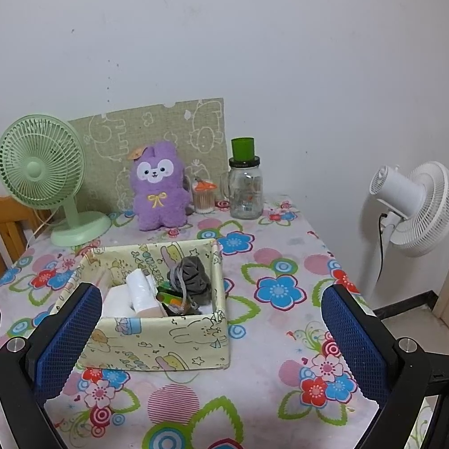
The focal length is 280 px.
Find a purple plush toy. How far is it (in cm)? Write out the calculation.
Location: (161, 189)
Endpoints: (132, 188), (183, 183)
Size in the image = sqrt((183 - 132)^2 + (188 - 183)^2) = 51 px
True size ≈ 12.5 cm
Distance = focal length * true size / size in the image = 280 * 12.5 / 51 = 68.6 cm
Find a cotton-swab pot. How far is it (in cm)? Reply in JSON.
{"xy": [204, 198], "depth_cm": 68.3}
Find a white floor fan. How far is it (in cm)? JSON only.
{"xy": [414, 207], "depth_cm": 60.2}
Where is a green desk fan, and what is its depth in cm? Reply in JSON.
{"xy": [44, 175], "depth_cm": 49.2}
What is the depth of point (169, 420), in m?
0.227
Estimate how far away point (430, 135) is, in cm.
72.5
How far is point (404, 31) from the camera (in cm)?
58.7
